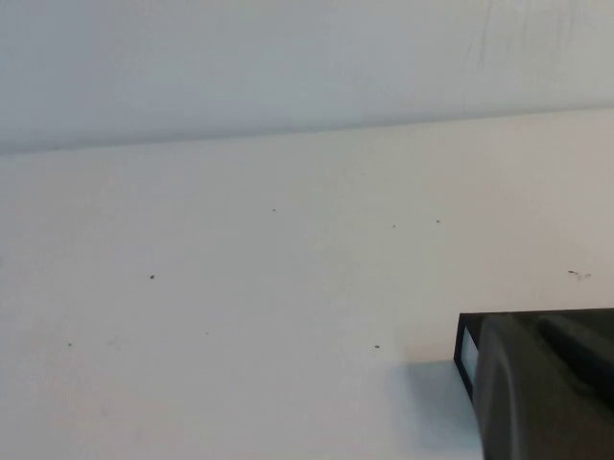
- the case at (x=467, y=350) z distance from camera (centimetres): 36
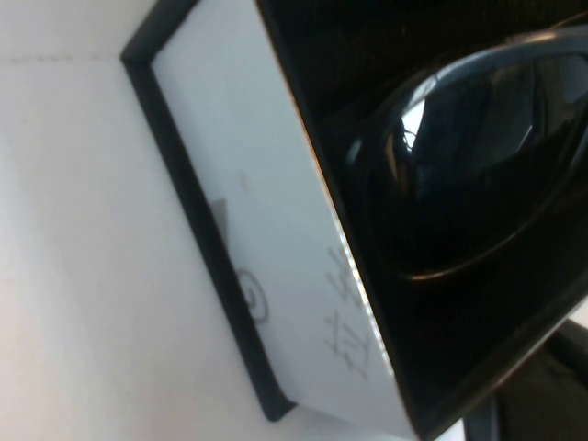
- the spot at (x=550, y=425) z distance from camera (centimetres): 6
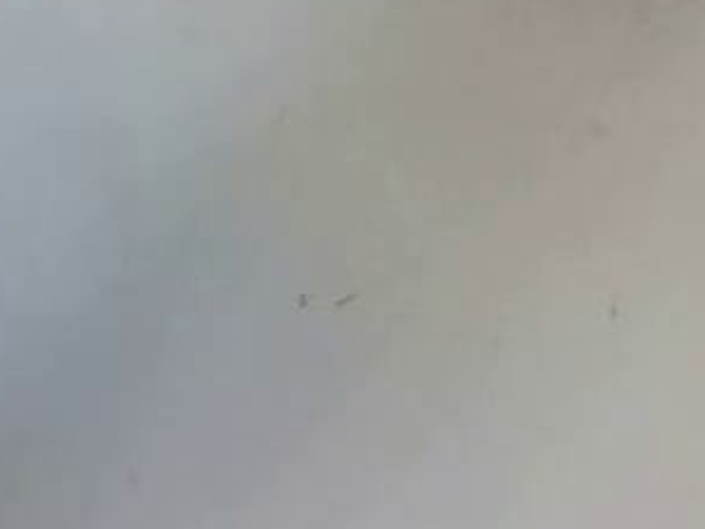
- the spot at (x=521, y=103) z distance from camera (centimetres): 37
